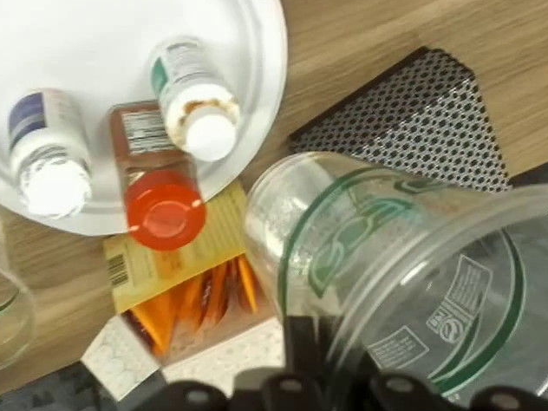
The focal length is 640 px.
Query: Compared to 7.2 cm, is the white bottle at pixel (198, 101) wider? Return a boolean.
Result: false
